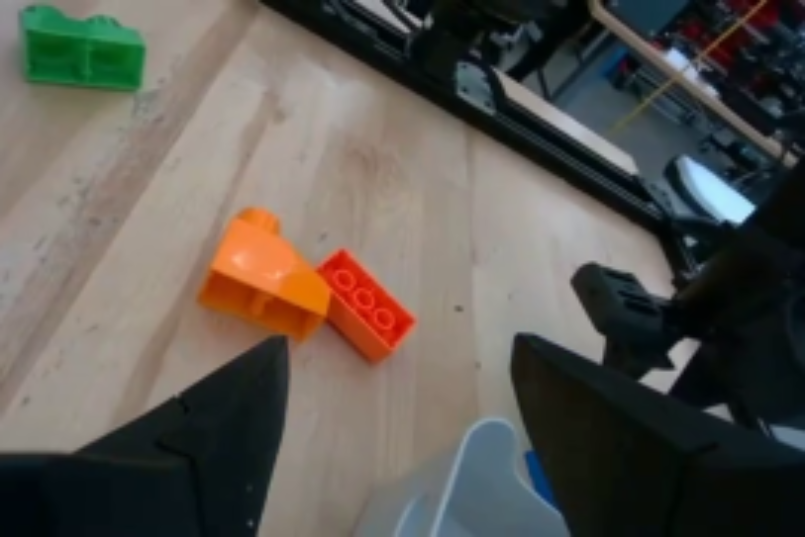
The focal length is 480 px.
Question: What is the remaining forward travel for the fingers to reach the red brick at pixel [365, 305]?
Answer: 0.16 m.

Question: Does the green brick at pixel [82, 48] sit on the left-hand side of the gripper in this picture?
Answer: Yes.

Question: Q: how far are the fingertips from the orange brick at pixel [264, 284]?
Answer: 0.14 m.

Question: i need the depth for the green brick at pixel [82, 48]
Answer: 0.28 m.

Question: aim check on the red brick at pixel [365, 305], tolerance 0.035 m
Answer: No.

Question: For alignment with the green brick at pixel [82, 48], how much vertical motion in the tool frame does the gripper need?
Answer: Up: 0.08 m.

